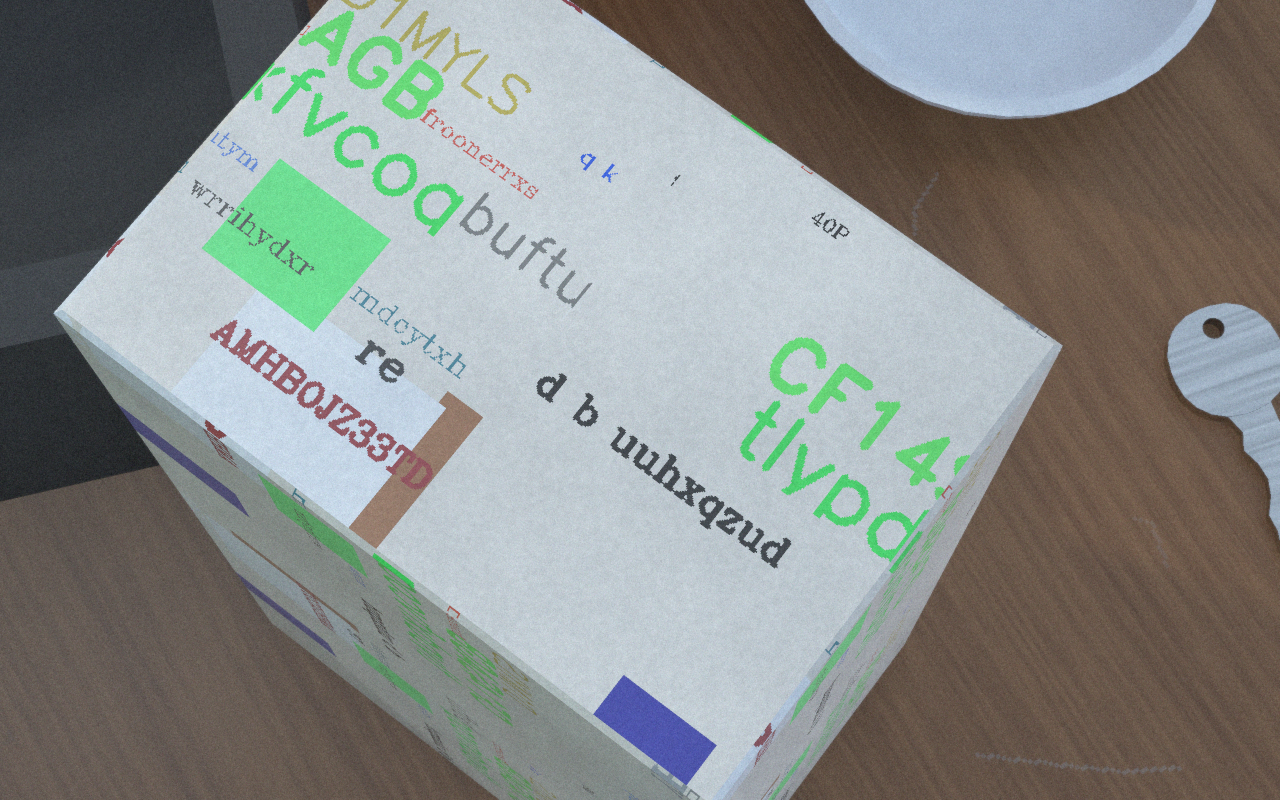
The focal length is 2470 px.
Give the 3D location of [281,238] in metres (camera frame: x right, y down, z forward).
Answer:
(-0.040, -0.018, 0.273)

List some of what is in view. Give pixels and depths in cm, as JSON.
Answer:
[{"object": "key", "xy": [1233, 384], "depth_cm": 44.2}]

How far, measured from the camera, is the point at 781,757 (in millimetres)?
307

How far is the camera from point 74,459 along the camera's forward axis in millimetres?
426

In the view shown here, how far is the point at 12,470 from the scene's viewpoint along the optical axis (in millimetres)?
424

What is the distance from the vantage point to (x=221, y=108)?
0.458 meters

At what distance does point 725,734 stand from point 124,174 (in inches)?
9.27

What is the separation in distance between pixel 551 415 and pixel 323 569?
5.2 cm

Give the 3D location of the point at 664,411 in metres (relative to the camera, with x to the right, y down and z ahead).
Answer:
(0.003, 0.001, 0.267)

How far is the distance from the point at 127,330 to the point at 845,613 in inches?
3.30

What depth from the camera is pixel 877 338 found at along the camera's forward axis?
269 mm

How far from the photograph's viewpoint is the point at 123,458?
432 mm

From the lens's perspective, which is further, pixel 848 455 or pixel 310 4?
pixel 310 4

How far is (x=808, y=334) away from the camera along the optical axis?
26.9 centimetres

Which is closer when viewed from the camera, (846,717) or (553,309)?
(553,309)

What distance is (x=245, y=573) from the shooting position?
15.10 inches

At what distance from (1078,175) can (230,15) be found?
0.536ft

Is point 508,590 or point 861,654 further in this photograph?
point 861,654
